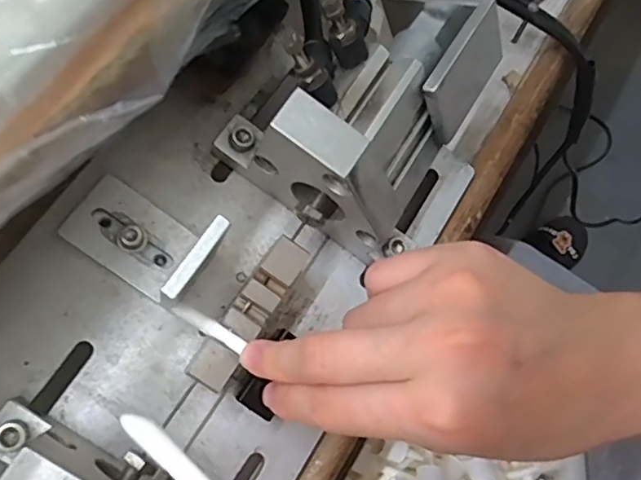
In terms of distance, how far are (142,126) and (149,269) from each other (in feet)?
0.232

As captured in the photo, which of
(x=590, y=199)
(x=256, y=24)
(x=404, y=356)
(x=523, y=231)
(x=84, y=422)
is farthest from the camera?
(x=590, y=199)

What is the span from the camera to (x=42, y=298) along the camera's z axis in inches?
9.75

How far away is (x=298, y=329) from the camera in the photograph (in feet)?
0.902

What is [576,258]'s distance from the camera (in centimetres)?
105.7

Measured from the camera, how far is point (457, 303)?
0.591 feet

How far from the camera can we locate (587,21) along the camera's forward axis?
37.4cm

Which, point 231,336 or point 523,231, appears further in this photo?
point 523,231

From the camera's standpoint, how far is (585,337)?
0.641 feet

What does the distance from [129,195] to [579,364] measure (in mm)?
196

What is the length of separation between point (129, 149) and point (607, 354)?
0.716 feet

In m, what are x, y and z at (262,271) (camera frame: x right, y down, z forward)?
(-0.025, 0.014, 0.246)

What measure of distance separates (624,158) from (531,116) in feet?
3.251

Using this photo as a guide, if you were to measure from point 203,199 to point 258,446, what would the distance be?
0.118 m

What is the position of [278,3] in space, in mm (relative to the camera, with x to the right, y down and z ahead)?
(-21, -118, 287)

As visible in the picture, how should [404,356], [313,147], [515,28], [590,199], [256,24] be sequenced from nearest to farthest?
[404,356]
[313,147]
[256,24]
[515,28]
[590,199]

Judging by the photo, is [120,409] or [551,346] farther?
[120,409]

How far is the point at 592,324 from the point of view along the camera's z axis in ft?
0.649

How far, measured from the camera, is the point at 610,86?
4.039 feet

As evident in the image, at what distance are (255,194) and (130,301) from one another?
7.7 centimetres

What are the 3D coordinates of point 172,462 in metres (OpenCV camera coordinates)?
(-0.039, 0.058, 0.150)

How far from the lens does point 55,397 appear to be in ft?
0.796

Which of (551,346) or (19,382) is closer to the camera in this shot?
(551,346)
